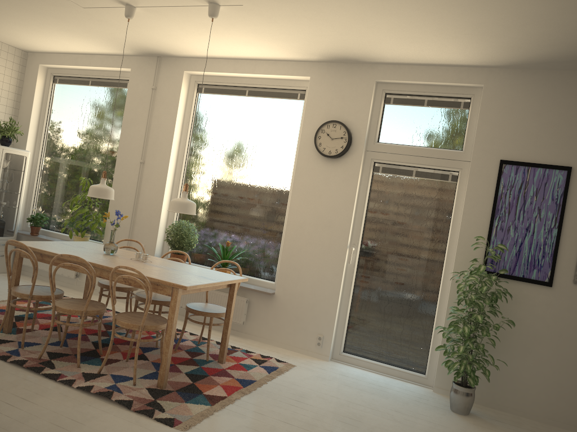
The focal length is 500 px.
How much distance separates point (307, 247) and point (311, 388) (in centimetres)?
144

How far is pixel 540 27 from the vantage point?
3.43 metres

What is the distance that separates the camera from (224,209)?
18.3ft

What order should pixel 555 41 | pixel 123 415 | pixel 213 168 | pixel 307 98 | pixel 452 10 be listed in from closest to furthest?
pixel 123 415 < pixel 452 10 < pixel 555 41 < pixel 307 98 < pixel 213 168

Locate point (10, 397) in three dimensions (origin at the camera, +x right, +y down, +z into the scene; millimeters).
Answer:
(-1673, 1118, 3013)

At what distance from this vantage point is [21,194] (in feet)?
21.0

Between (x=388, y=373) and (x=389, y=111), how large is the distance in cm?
250

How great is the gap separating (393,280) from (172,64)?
346 centimetres

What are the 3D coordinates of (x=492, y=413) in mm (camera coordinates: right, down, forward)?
(1676, 1655, 4111)

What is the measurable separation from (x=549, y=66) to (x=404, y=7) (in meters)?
1.52

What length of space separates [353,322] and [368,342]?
0.24m

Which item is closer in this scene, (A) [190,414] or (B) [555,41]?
(A) [190,414]

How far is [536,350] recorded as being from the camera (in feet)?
13.5

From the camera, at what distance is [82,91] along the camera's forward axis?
6.51 metres

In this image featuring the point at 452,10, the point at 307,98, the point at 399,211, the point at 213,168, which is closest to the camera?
the point at 452,10

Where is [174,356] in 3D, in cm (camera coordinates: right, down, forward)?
(-96, 122, 421)

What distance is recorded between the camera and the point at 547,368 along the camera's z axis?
13.4 ft

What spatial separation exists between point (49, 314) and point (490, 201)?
4.24 meters

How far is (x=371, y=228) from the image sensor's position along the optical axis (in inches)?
191

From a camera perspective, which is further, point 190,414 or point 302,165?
point 302,165

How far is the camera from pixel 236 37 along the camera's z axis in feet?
15.3

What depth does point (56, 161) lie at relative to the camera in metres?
6.61
